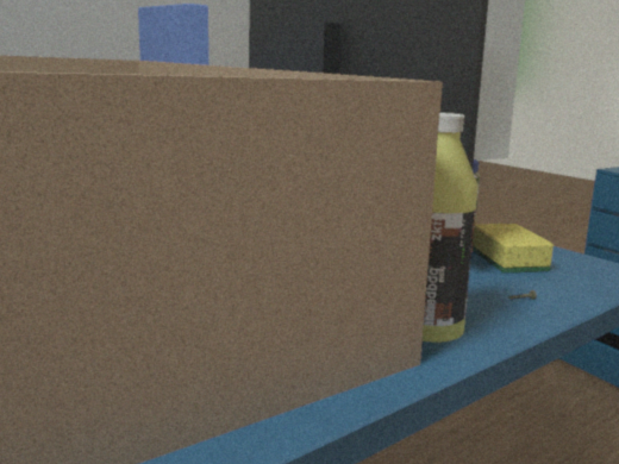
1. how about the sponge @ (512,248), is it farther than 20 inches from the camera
Yep
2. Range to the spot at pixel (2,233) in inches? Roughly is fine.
12 inches
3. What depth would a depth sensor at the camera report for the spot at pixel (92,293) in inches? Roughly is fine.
13 inches
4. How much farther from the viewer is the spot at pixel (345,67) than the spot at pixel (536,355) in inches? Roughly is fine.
11 inches
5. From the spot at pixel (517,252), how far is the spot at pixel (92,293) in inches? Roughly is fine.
20 inches
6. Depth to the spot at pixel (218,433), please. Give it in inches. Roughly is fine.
16 inches
